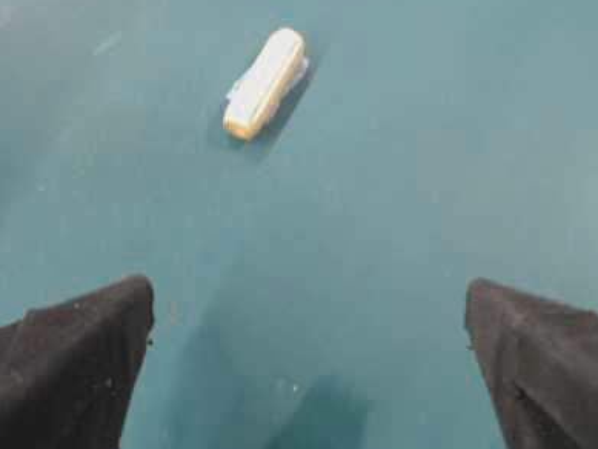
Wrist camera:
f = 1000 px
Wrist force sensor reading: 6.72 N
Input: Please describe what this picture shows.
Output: The picture shows two dark gripper fingers held open over a blue-green surface, with a small, elongated, cream and yellowish object lying near the top.
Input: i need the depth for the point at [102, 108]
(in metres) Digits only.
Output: 0.210
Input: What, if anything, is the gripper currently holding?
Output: Nothing; the gripper is empty.
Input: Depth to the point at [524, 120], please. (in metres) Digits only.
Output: 0.227
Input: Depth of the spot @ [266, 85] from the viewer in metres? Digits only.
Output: 0.213
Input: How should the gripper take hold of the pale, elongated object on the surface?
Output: Close the fingers gently across its narrow sides near the middle, then lift it slowly.
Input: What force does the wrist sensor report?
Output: The wrist sensor reports a force of 6.72 N.
